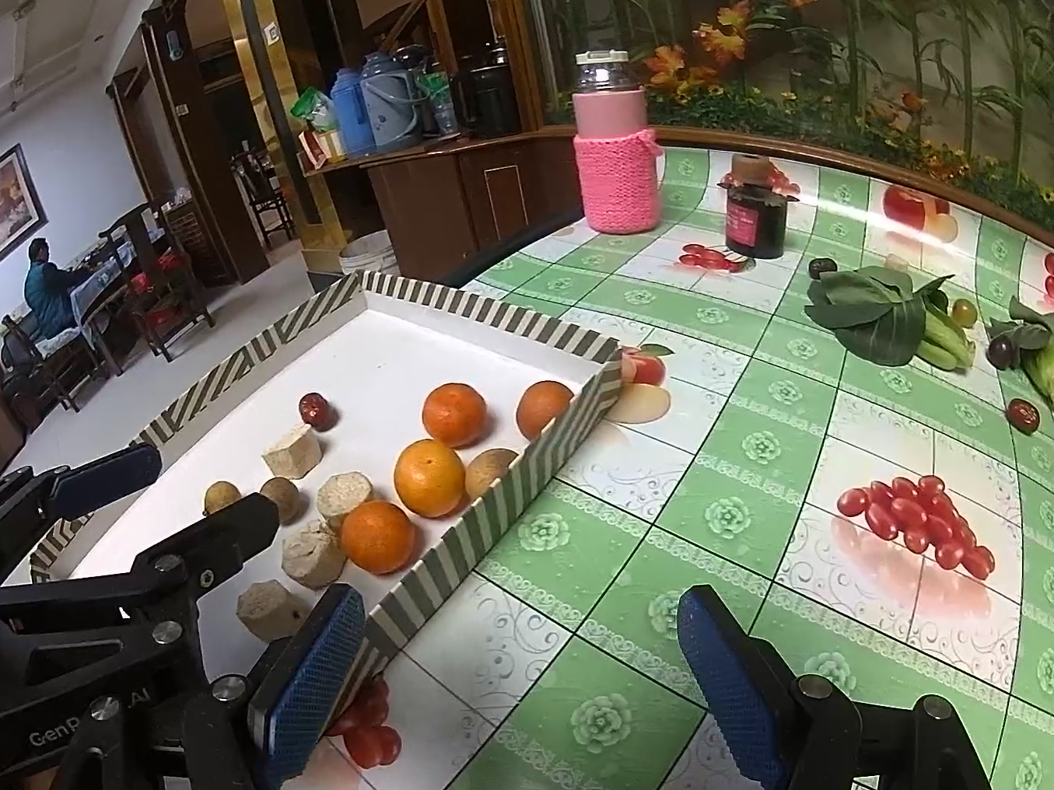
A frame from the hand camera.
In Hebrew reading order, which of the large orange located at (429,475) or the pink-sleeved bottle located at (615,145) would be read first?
The pink-sleeved bottle
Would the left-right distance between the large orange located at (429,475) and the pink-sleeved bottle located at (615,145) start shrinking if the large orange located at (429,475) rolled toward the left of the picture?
No
